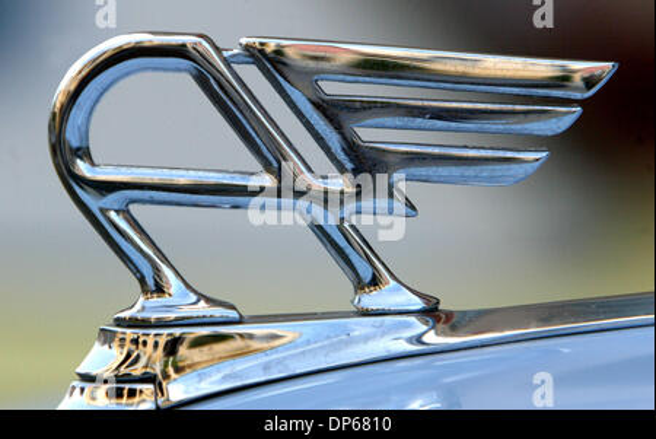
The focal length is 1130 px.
In this picture, how far from the camera is the chrome hood ornament near (282, 156)? Report lengths in mm.
=> Approximately 320 millimeters.
Okay, and how long is the chrome hood ornament near (282, 156)? Report lengths in mm.
=> Approximately 160 millimeters.
